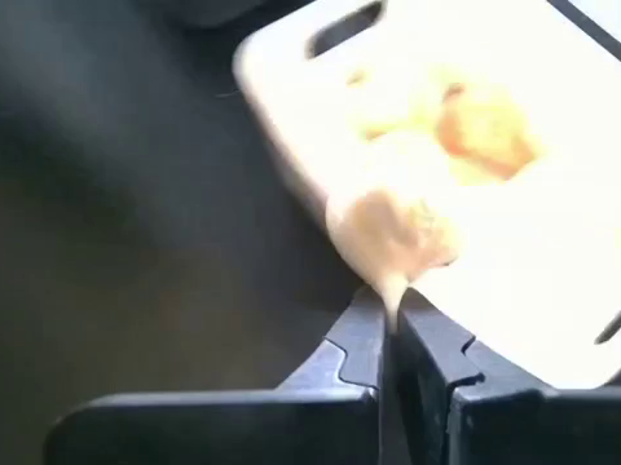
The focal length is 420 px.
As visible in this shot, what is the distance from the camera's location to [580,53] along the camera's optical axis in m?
0.181

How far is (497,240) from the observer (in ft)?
0.668

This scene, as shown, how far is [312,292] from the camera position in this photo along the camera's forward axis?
0.742 ft

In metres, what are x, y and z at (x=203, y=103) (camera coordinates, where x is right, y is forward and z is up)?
(-0.068, 0.279, 0.083)

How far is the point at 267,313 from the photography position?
0.732 ft

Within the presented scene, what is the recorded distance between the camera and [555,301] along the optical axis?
181mm

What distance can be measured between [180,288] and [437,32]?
8.02 inches

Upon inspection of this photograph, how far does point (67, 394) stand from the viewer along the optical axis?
212 millimetres

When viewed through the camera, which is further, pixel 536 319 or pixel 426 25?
pixel 426 25

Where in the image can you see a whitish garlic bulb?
(392, 231)

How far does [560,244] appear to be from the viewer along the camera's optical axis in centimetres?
19.6

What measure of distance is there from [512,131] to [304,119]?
0.397 ft

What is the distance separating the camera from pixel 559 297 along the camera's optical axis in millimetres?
181

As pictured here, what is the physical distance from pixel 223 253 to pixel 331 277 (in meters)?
0.061

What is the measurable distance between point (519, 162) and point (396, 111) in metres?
0.075

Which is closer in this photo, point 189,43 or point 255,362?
point 255,362

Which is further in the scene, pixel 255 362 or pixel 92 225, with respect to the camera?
pixel 92 225

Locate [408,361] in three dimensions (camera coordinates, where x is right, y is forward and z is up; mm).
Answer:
(19, 80, -25)
